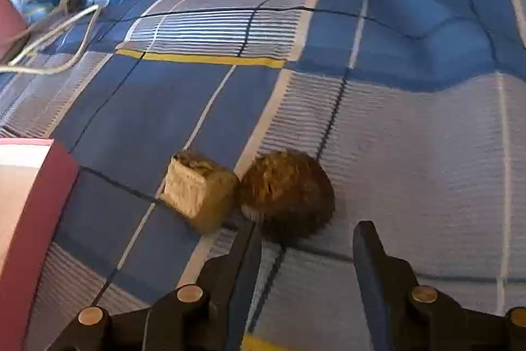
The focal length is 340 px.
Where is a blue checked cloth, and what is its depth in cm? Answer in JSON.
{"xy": [524, 147], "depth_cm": 13.1}
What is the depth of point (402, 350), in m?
0.060
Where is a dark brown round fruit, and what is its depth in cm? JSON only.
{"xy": [287, 194], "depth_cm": 13.6}
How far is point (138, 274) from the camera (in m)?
0.139
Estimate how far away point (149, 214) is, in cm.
16.0
